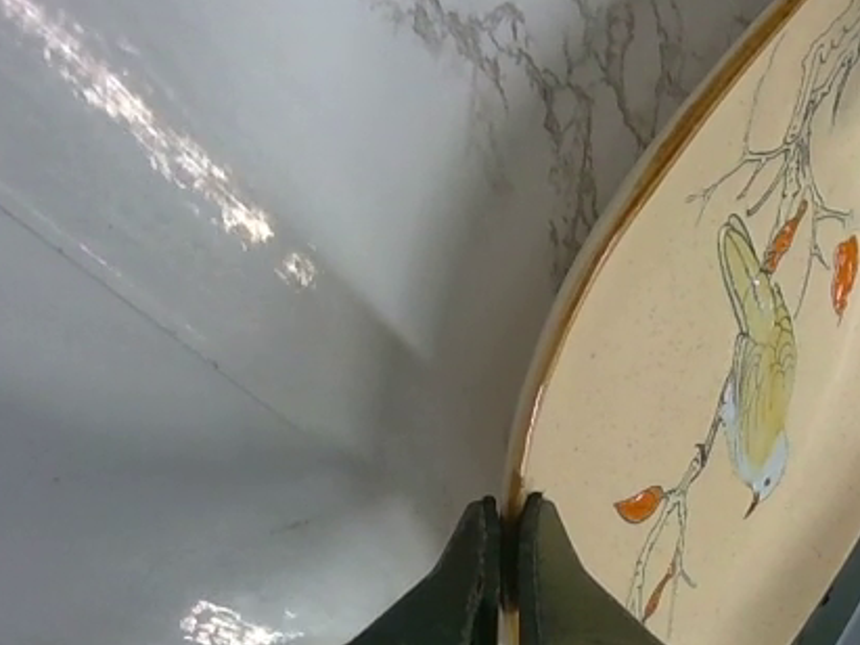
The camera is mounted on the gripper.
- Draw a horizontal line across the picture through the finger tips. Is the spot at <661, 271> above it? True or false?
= true
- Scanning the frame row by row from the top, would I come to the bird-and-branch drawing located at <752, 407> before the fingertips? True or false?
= true
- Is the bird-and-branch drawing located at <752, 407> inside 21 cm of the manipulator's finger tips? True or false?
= true
